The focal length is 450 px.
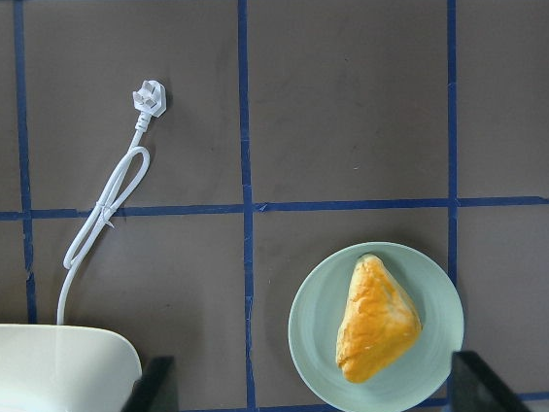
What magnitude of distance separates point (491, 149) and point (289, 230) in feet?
0.823

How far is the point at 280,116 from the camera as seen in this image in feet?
1.661

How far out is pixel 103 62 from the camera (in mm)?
494

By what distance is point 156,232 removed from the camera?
51.1 cm

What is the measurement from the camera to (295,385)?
0.530 m

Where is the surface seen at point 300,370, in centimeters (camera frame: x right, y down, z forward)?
(2.9, 18.2, 50.3)

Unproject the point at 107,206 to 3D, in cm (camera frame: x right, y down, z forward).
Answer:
(-18.3, 0.0, 49.5)

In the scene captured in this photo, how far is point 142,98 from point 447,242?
379 mm

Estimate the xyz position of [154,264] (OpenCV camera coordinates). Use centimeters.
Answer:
(-13.5, 6.7, 51.4)

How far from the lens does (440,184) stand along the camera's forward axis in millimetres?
519

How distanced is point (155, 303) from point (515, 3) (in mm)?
532

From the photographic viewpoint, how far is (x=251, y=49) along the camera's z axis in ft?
1.637

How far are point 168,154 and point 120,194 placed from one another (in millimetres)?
69

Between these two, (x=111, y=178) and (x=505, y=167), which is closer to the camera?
(x=111, y=178)

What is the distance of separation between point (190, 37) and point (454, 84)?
0.985ft

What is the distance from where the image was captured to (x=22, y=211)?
0.504m

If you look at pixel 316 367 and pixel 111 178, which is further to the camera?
pixel 316 367

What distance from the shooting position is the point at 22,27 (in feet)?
1.600

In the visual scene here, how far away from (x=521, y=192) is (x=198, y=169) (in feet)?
1.224

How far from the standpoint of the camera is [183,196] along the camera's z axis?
509 mm
